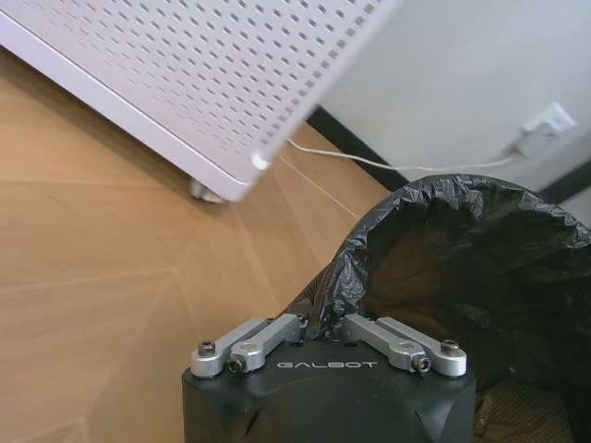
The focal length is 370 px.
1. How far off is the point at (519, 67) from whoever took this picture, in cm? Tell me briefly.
Somewhere near 80.9 centimeters.
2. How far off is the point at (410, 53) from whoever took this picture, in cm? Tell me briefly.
Somewhere near 83.5 centimeters.
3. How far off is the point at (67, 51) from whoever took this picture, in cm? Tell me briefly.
Somewhere near 43.5 centimeters.
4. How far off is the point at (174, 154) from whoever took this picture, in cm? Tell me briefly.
Somewhere near 50.1 centimeters.
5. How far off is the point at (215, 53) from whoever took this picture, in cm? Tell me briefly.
Somewhere near 40.5 centimeters.
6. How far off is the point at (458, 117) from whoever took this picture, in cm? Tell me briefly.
Somewhere near 90.1 centimeters.
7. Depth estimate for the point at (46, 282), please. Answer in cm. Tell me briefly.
The camera is 38.1 centimeters from the point at (46, 282).
